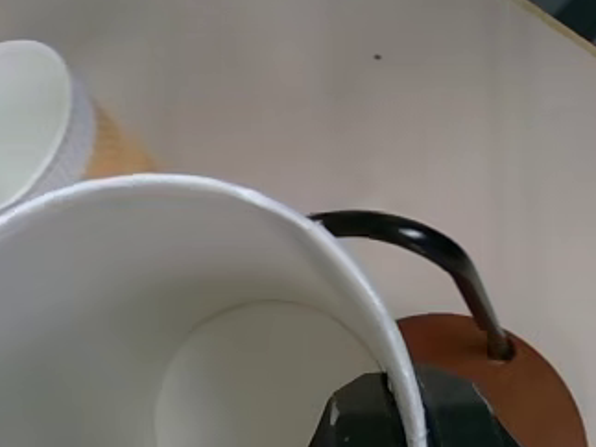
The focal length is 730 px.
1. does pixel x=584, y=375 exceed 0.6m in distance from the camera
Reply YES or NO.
NO
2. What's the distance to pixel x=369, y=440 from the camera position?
0.070m
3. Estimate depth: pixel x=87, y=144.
0.274m
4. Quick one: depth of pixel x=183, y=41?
0.352m
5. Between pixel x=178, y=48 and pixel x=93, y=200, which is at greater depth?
pixel x=178, y=48
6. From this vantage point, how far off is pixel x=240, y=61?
0.338m
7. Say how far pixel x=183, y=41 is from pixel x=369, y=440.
0.307m
